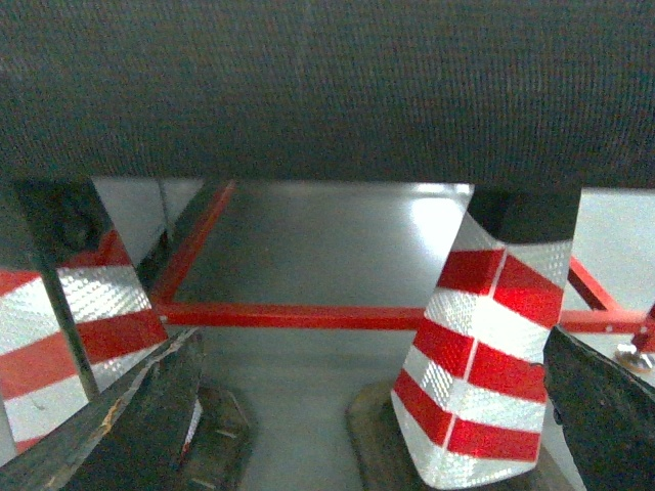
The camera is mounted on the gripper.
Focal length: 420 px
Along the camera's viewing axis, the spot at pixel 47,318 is 46 centimetres out.
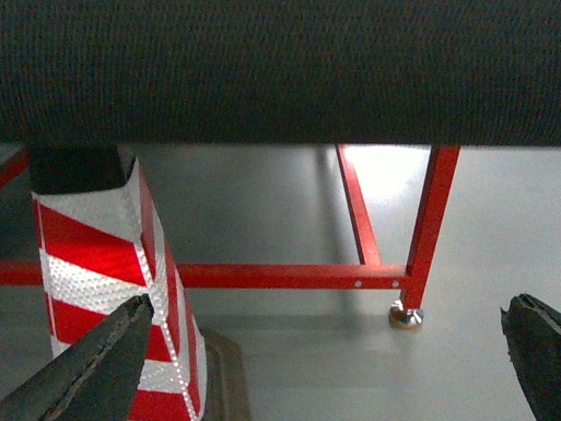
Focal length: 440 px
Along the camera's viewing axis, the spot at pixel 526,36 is 11 centimetres out.
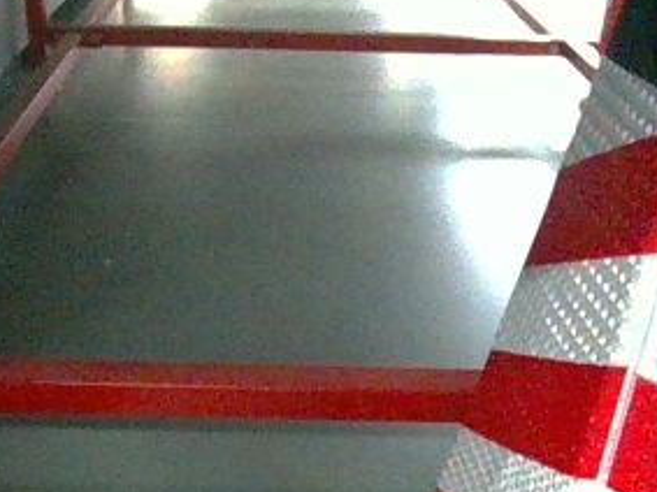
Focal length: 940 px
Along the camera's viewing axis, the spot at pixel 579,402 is 52 centimetres out.
